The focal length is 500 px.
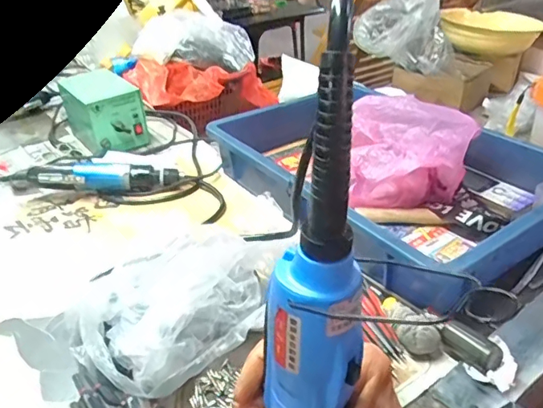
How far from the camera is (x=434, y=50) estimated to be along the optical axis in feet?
2.89

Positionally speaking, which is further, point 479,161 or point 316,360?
point 479,161

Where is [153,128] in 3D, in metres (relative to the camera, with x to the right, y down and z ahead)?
(-0.215, -0.139, 0.917)

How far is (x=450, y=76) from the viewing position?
34.82 inches

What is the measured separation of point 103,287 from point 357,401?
307 mm

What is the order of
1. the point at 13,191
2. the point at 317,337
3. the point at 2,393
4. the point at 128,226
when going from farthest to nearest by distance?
the point at 13,191 → the point at 128,226 → the point at 2,393 → the point at 317,337

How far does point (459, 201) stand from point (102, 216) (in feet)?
1.51

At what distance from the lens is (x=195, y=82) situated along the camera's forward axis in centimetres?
101.3

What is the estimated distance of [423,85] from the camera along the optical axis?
0.89 meters

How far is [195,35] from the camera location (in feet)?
3.46

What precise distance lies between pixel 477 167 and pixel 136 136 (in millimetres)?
528

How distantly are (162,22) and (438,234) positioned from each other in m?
0.79

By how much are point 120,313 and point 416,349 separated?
10.25 inches

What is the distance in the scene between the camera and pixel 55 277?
56.9cm

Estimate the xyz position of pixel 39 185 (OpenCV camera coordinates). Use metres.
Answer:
(-0.324, -0.025, 0.703)

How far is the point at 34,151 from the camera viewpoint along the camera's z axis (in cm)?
85.5

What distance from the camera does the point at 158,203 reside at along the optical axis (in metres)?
0.69

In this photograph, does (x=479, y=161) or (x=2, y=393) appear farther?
(x=479, y=161)

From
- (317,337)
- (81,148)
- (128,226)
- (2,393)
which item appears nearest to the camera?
(317,337)

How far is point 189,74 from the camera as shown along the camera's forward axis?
1047 millimetres

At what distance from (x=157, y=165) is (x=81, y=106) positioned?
0.483 ft

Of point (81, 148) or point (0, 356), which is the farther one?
point (81, 148)

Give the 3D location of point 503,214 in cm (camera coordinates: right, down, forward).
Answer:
(27.7, 1.3, 59.9)
